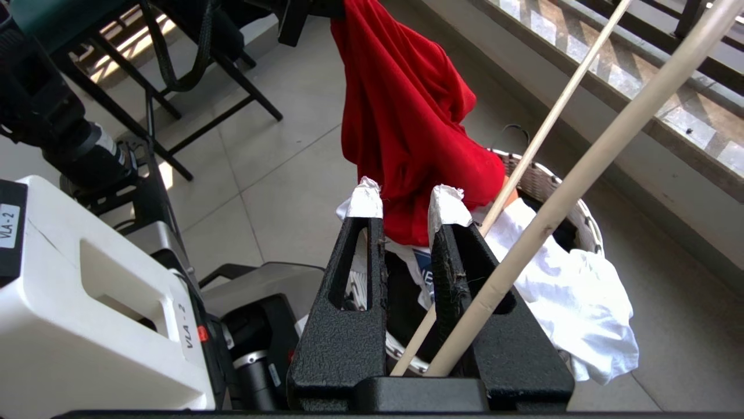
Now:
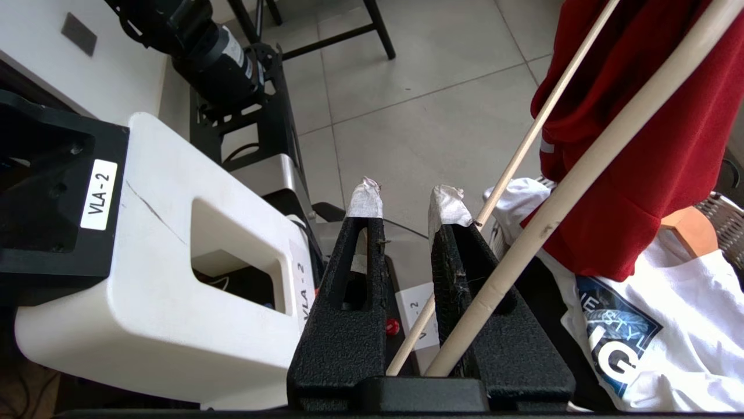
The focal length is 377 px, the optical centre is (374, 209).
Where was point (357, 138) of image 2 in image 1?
[264, 197]
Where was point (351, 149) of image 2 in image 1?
[261, 209]
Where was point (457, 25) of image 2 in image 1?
[329, 75]
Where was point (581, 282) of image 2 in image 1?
[420, 260]
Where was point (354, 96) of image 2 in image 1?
[255, 161]
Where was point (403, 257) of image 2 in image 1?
[295, 290]
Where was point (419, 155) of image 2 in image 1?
[320, 196]
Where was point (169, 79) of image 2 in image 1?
hidden
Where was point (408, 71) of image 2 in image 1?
[295, 126]
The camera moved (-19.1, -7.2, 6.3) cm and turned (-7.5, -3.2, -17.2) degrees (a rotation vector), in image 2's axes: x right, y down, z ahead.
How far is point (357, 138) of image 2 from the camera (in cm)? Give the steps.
In image 1: (264, 197)
Lens distortion: small
Corrected for the turn = (264, 197) rotated by (7.5, 3.2, 17.2) degrees = (300, 119)
Parallax in x = 300 - 357 = -57 px
Pixels from centre = 300 - 374 = -74 px
Depth = (focal length * move right - pixels from centre * move ahead) / parallax = (377 * (-19.1) - (-74) * 6.3) / (-57) = (-7200.7 - (-466.2)) / (-57) = -6734.5 / (-57) = 118.1 cm
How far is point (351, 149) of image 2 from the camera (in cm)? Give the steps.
In image 1: (261, 209)
Lens distortion: small
Corrected for the turn = (261, 209) rotated by (7.5, 3.2, 17.2) degrees = (294, 130)
Parallax in x = 294 - 351 = -57 px
Pixels from centre = 294 - 374 = -80 px
Depth = (focal length * move right - pixels from centre * move ahead) / parallax = (377 * (-19.1) - (-80) * 6.3) / (-57) = (-7200.7 - (-504)) / (-57) = -6696.7 / (-57) = 117.5 cm
